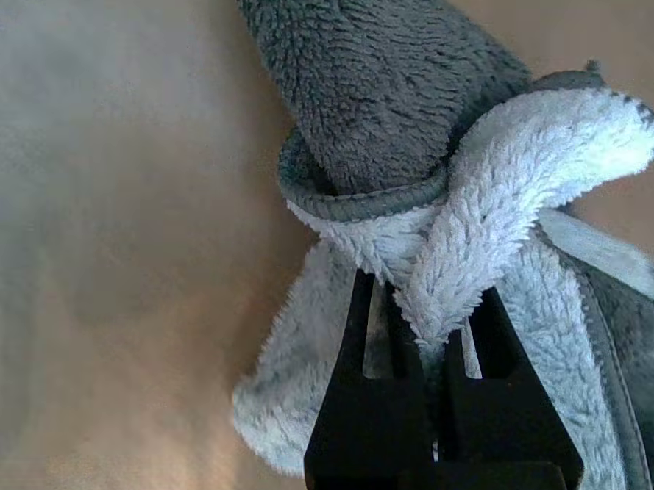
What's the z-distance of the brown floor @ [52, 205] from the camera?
approx. 12.6 centimeters
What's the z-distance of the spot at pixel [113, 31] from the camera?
approx. 12.6 centimeters
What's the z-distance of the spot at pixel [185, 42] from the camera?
approx. 13.1 centimeters
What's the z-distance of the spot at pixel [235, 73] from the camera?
approx. 13.5 centimeters
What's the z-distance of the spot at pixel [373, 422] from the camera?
approx. 7.6 centimeters
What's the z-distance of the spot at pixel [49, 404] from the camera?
approx. 13.0 centimeters
